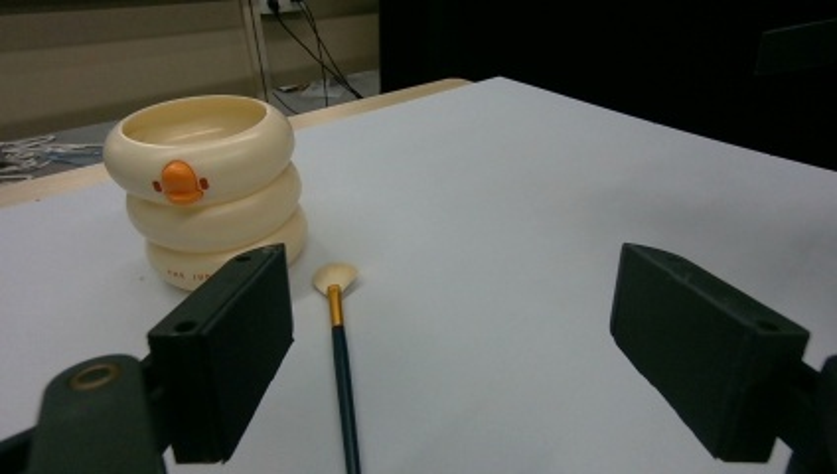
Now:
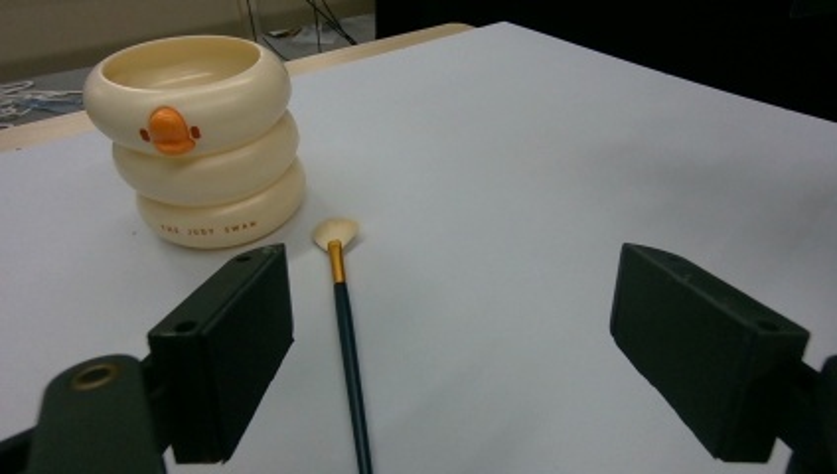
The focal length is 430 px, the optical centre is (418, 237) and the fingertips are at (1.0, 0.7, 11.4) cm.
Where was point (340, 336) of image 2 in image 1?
[337, 380]
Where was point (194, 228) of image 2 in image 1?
[199, 273]
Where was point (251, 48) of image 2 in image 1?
[259, 106]
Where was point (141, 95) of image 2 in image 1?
[156, 150]
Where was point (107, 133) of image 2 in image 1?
[122, 184]
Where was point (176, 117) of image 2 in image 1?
[187, 170]
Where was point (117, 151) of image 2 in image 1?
[130, 201]
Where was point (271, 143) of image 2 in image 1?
[275, 192]
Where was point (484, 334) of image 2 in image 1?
[482, 374]
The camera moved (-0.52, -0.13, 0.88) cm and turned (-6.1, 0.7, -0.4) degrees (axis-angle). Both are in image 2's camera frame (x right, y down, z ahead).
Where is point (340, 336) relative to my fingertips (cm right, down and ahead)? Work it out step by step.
In image 1: (337, 380)
Lens distortion: small
With the camera's turn undone = (337, 380) rotated by (6.1, -0.7, 0.4) degrees = (333, 330)
Disparity in x = 333 - 340 = -7 px, too small to triangulate
Depth ≈ 21.8 cm
Right of the camera = (x - centre x) · depth / focal length = (340 - 418) · 21.8 / 430 = -4.0 cm
Down from the camera = (y - centre y) · depth / focal length = (336 - 237) · 21.8 / 430 = 5.0 cm
Offset = (right, down, depth) - fingertips = (-4.0, 5.0, 21.8) - (1.0, 0.7, 11.4) = (-5.0, 4.3, 10.4) cm
Would closing now pinch that exact spot? no
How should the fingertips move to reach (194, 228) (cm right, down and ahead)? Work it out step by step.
In image 1: (199, 273)
Lens distortion: small
With the camera's turn undone = (199, 273) rotated by (6.1, -0.7, 0.4) degrees = (193, 226)
Disparity in y = 226 - 228 = -2 px, too small to triangulate
Depth ≈ 24.1 cm
Right of the camera = (x - centre x) · depth / focal length = (194 - 418) · 24.1 / 430 = -12.6 cm
Down from the camera = (y - centre y) · depth / focal length = (228 - 237) · 24.1 / 430 = -0.5 cm
Offset = (right, down, depth) - fingertips = (-12.6, -0.5, 24.1) - (1.0, 0.7, 11.4) = (-13.6, -1.2, 12.7) cm
Would closing now pinch that exact spot? no
